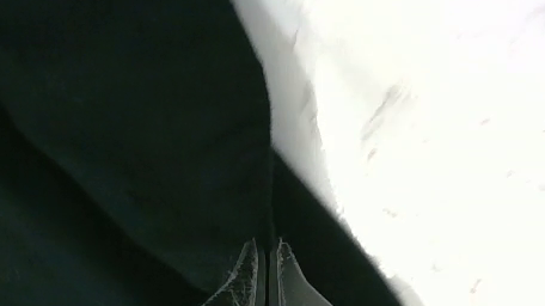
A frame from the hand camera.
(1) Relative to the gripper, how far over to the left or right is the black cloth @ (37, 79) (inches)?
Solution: Left: 3.5 inches.
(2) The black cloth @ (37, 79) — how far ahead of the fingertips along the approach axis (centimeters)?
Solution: 6.7 centimeters.
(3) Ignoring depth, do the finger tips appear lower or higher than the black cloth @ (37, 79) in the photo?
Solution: Lower.
